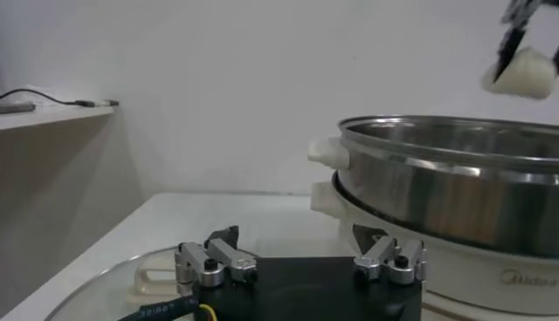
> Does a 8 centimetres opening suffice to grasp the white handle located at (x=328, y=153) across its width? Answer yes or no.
yes
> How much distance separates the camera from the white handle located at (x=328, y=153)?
32.1 centimetres
